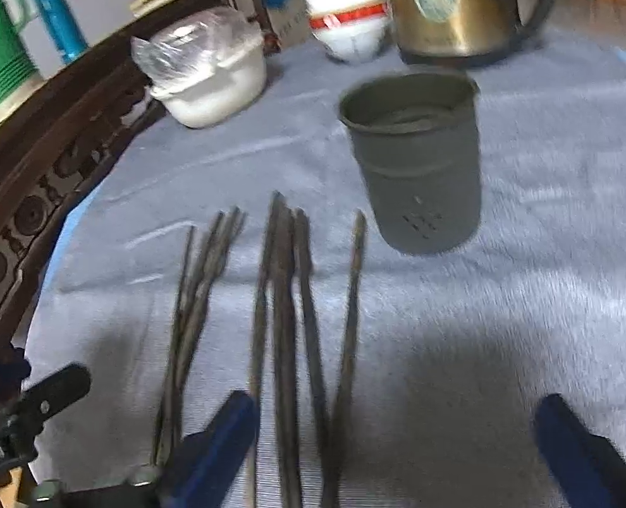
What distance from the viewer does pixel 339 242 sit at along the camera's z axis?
0.916 ft

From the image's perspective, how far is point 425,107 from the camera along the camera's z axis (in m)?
0.223

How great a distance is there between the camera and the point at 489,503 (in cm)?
13.7

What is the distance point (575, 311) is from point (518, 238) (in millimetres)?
65

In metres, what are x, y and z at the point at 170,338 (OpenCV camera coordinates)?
(-0.111, 0.061, 0.278)

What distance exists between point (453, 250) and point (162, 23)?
773 mm

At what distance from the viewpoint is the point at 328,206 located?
310mm

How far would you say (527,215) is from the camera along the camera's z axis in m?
0.236

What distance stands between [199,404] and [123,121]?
59.4cm

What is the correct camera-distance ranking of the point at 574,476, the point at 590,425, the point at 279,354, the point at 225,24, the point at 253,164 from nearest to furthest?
the point at 574,476, the point at 590,425, the point at 279,354, the point at 253,164, the point at 225,24

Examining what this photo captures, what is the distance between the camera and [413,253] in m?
0.236

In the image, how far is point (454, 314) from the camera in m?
0.208

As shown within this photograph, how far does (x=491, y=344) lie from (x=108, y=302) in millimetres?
334

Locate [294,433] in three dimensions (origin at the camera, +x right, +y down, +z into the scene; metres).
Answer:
(-0.013, 0.097, 0.197)

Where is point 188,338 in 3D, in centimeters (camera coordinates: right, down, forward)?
(-9.3, 5.9, 27.1)

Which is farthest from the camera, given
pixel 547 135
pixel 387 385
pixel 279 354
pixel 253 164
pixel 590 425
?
pixel 253 164

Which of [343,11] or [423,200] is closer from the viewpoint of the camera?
[423,200]

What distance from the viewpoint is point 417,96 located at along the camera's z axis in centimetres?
22.1

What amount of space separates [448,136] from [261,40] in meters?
0.434

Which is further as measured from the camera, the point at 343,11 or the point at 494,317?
the point at 343,11

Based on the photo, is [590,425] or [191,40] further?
[191,40]

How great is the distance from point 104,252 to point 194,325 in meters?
0.213

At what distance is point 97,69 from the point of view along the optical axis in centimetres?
54.9
